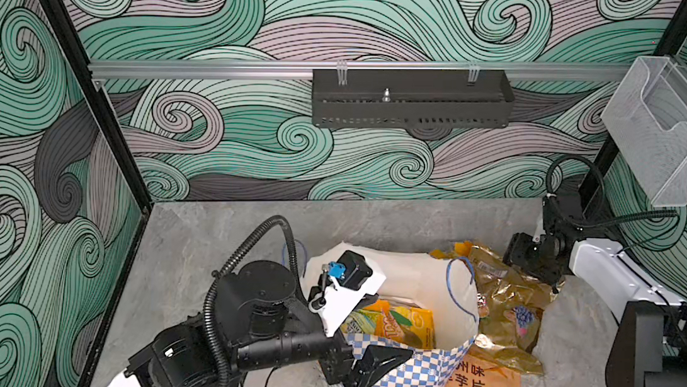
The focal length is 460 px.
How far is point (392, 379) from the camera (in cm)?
71.4
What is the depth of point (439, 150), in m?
1.180
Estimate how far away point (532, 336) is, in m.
0.935
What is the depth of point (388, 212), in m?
1.242
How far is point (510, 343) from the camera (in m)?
0.902
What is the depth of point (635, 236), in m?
1.076
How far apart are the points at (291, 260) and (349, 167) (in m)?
0.689
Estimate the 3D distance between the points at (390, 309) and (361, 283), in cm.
45.8
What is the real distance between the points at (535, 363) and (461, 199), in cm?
51.6
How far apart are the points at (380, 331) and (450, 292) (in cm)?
25.9
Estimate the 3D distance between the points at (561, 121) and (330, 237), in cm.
63.5
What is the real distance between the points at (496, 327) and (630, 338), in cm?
40.6
